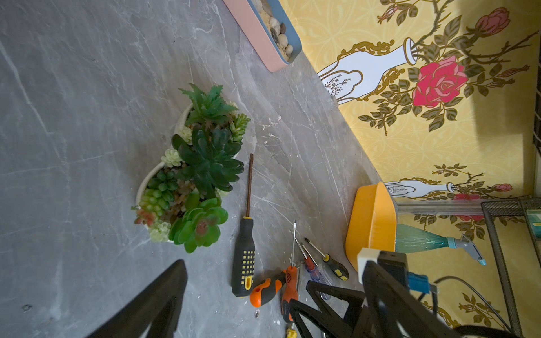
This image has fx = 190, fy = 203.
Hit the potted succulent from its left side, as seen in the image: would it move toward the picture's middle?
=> yes
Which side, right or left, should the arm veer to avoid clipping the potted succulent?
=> right
